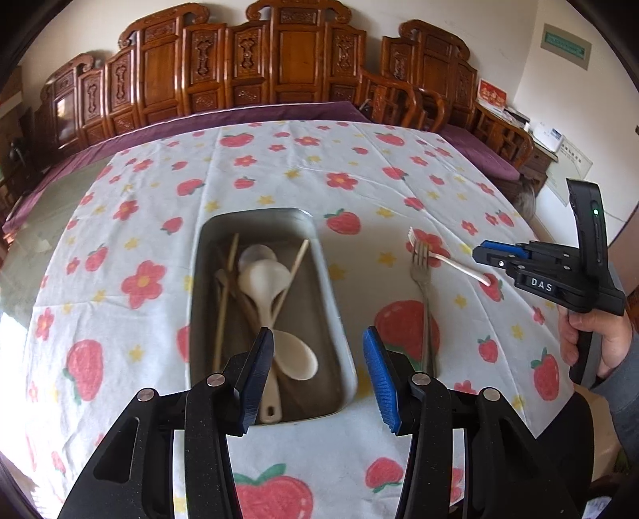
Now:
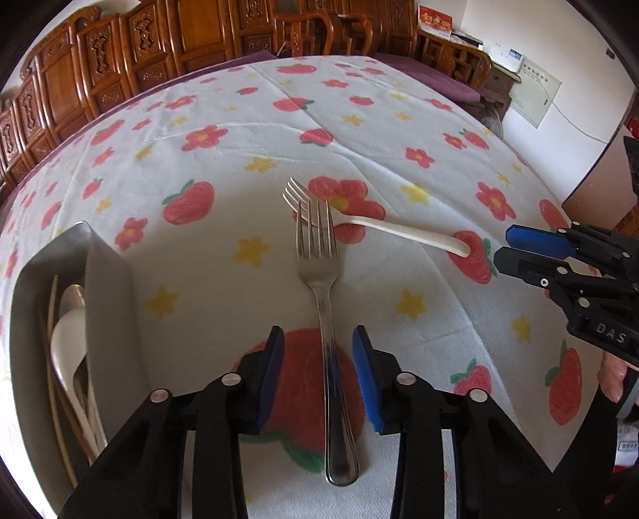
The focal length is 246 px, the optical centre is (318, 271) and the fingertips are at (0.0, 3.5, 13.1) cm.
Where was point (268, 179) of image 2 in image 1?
[390, 223]
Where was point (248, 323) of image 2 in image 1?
[387, 293]
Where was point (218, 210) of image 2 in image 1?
[364, 232]
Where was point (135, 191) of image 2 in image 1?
[297, 201]
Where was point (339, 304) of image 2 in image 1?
[429, 293]
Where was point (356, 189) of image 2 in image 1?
[436, 240]
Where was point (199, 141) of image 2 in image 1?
[339, 183]
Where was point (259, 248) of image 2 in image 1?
[391, 258]
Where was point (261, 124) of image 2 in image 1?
[379, 184]
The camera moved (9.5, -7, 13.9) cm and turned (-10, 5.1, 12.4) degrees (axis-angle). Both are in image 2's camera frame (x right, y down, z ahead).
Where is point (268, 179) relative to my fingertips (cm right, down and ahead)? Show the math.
Same point in image 1: (390, 223)
Lens distortion: too large to triangulate
Estimated depth ≈ 19.6 cm
Right of the camera ≈ -4.3 cm
Down from the camera ≈ -7.9 cm
Offset = (right, down, depth) - fingertips = (-4.3, -7.9, 19.6) - (0.0, 3.5, 13.1) = (-4.3, -11.4, 6.5) cm
If I closed now, would that point be between the fingertips? no
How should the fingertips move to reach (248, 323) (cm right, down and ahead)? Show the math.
Same point in image 1: (387, 293)
Lens distortion: small
Corrected for the turn = (387, 293) rotated by (10, -5.1, -12.4) degrees = (363, 237)
Shift in x = 363 - 248 = 115 px
Pixels from centre = 363 - 318 = 45 px
Depth = (focal length · move right - pixels from centre · move ahead) / shift = (246 · 9.5 - 45 · 13.9) / 115 = (2337 - 625.5) / 115 = 1711.5 / 115 = 14.9 cm
Right of the camera ≈ -4.5 cm
Down from the camera ≈ 3.3 cm
Offset = (right, down, depth) - fingertips = (-4.5, 3.3, 14.9) - (0.0, 3.5, 13.1) = (-4.5, -0.2, 1.8) cm
If I closed now, would that point be between the fingertips? no
